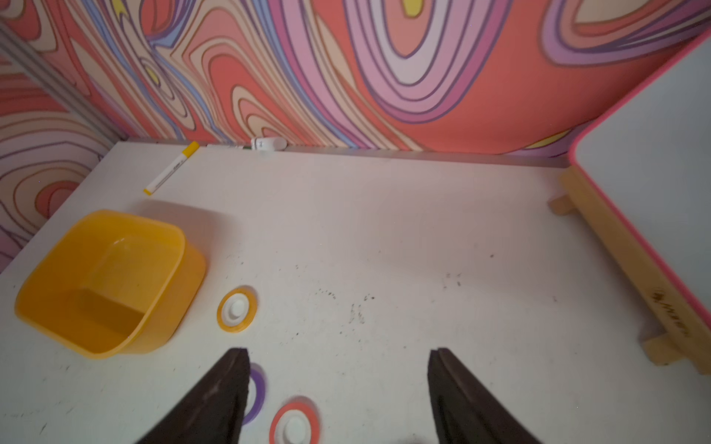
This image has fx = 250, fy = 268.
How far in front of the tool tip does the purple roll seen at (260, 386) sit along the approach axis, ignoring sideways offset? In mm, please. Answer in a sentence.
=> Looking down the gripper's axis, the fingertips are behind the purple roll seen at (260, 386) by 117 millimetres.
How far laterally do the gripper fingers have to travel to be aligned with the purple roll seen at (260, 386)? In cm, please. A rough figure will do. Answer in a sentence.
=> The horizontal offset in the image from the tool tip to the purple roll seen at (260, 386) is 10 centimetres left.
